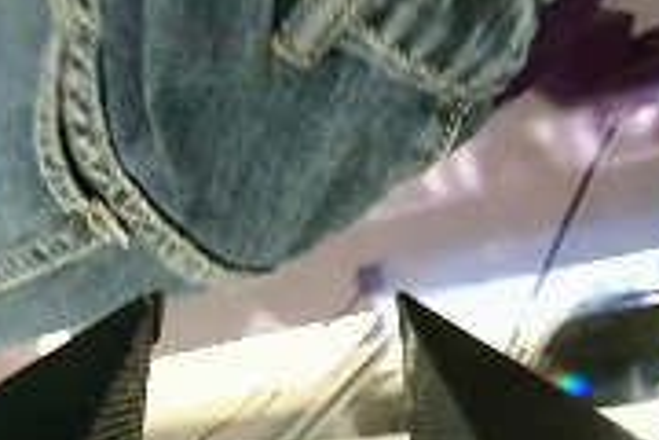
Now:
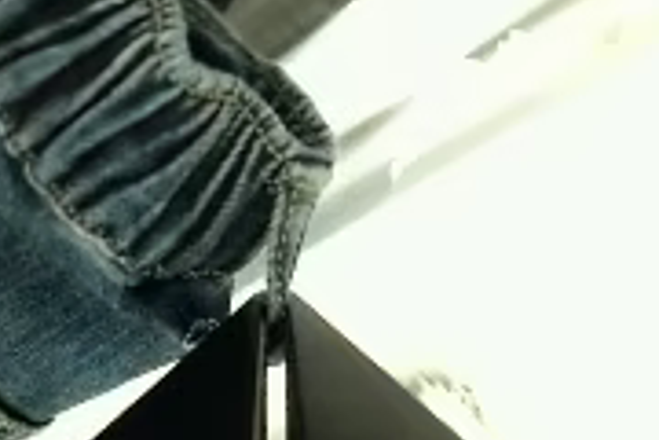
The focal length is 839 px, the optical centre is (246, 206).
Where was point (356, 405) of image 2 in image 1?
on the gripper
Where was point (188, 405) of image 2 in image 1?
on the gripper
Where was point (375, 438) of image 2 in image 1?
on the gripper
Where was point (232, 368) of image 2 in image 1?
on the gripper
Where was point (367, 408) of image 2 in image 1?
on the gripper
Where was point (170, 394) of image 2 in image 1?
on the gripper
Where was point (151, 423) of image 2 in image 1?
on the gripper
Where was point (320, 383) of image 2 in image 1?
on the gripper
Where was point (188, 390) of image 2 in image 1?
on the gripper
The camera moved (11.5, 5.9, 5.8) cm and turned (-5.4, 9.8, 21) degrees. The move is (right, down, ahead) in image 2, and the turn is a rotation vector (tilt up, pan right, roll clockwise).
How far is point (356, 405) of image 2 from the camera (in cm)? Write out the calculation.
Same point in image 1: it moves with the camera, so can't triangulate
Estimated depth ≈ 11.5 cm
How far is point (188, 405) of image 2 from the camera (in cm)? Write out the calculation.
Same point in image 1: it moves with the camera, so can't triangulate
Estimated depth ≈ 11.5 cm
